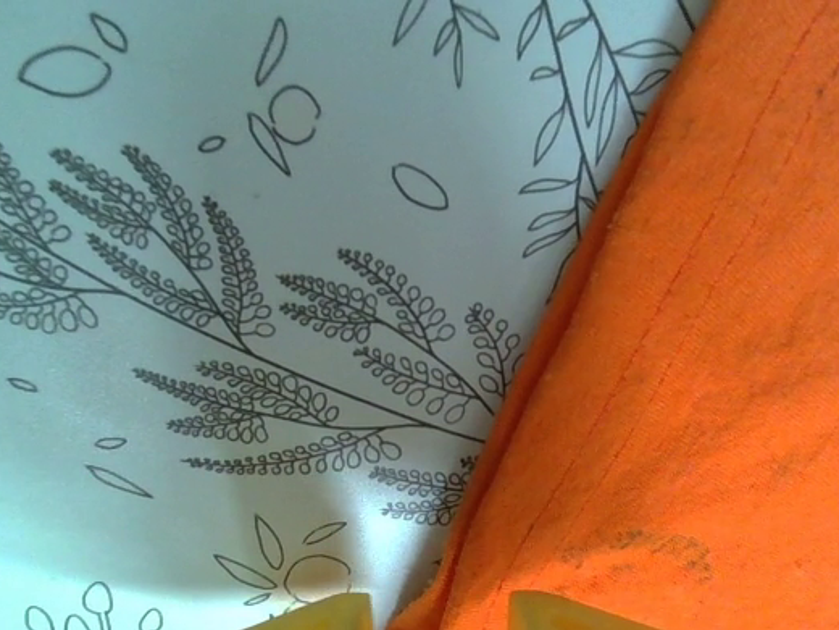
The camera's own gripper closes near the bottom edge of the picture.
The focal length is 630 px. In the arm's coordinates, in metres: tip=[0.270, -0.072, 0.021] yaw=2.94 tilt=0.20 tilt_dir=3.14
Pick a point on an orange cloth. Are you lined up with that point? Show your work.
Orange cloth: at (709, 469)
Going straight down, the gripper lands at: (437, 604)
Offset right in the image ≈ 0.044 m
Offset up in the image ≈ 0.017 m
Image right, in the arm's axes = (cos(yaw), sin(yaw)) = (cos(2.94), sin(2.94)) = (-0.980, 0.200)
Image up, in the arm's axes = (-sin(yaw), cos(yaw)) = (-0.200, -0.980)
Move = offset right * image right + offset up * image up = 0.044 * (-0.980, 0.200) + 0.017 * (-0.200, -0.980) = (-0.047, -0.008) m
New position = tip + move = (0.270, -0.072) + (-0.047, -0.008) = (0.223, -0.080) m
Distance to move = sqrt((-0.047)^2 + (-0.008)^2) = 0.048 m
Lined up (within 0.02 m)? 0.048 >= 0.02, so no
